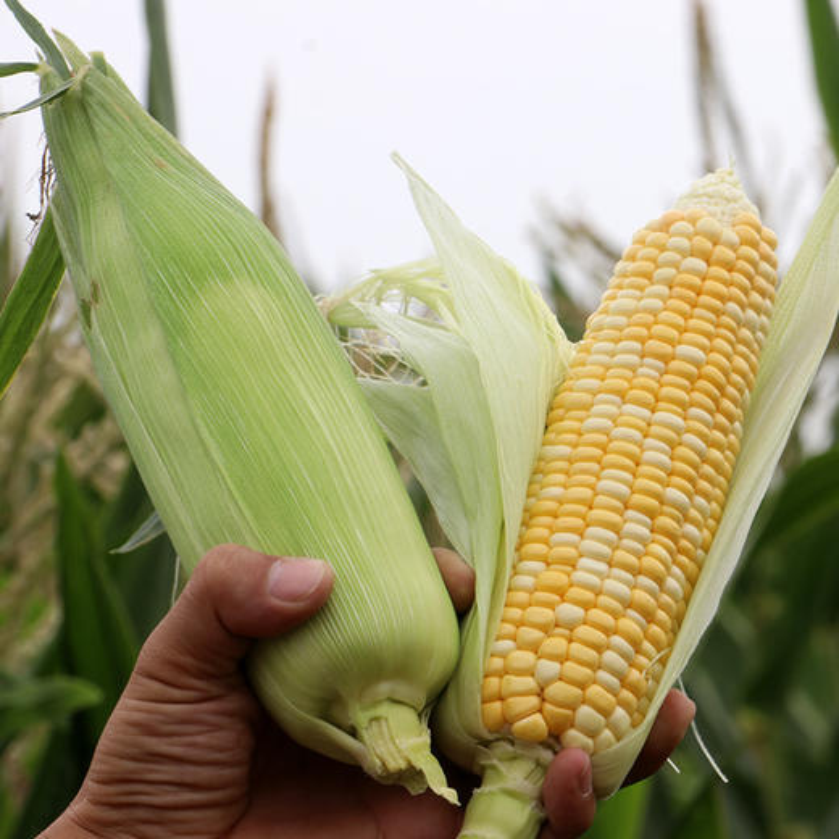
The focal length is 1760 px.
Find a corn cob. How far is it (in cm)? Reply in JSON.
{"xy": [247, 423], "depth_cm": 52.2}
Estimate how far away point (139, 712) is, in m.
0.556
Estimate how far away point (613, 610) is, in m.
0.533
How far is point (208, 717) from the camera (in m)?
0.556
